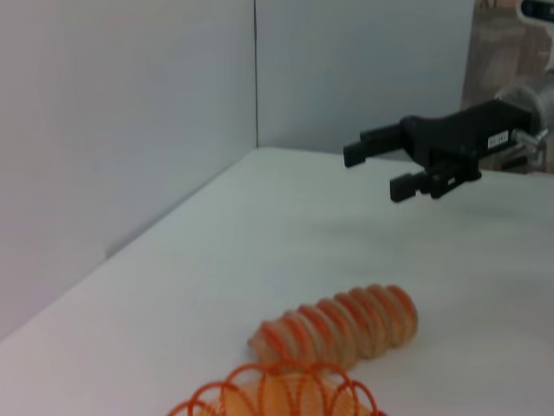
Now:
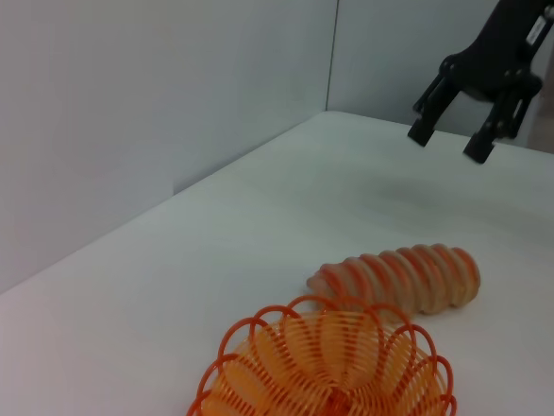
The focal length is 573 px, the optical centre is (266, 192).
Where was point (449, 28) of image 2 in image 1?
[365, 59]
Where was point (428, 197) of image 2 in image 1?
[362, 229]
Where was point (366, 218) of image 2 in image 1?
[304, 260]
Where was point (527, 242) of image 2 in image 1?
[459, 267]
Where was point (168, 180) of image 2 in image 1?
[98, 245]
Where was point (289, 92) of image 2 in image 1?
[217, 136]
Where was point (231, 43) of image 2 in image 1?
[150, 99]
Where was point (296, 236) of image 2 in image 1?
[236, 289]
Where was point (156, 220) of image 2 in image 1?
[88, 290]
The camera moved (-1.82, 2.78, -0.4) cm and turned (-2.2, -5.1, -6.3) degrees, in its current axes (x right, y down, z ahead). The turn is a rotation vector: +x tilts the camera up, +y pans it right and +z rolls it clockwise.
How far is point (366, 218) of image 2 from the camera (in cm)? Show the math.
Match in image 1: (304, 260)
Lens distortion: small
With the camera's turn undone = (304, 260) rotated by (2.2, 5.1, 6.3) degrees = (349, 245)
Disparity in y = 245 - 218 = 27 px
Pixels from centre = 245 - 192 = 53 px
Depth = (focal length * move down - pixels from centre * move ahead) / disparity = (573 * 2.78 - 53 * (-0.4)) / 27 = (1592.94 - (-21.2)) / 27 = 1614.14 / 27 = 59.8 cm
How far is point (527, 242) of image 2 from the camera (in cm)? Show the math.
Match in image 1: (459, 267)
Lens distortion: small
With the camera's turn undone = (459, 267) rotated by (2.2, 5.1, 6.3) degrees = (508, 271)
Disparity in y = 271 - 242 = 29 px
Pixels from centre = 271 - 192 = 79 px
Depth = (focal length * move down - pixels from centre * move ahead) / disparity = (573 * 2.78 - 79 * (-0.4)) / 29 = (1592.94 - (-31.6)) / 29 = 1624.54 / 29 = 56.0 cm
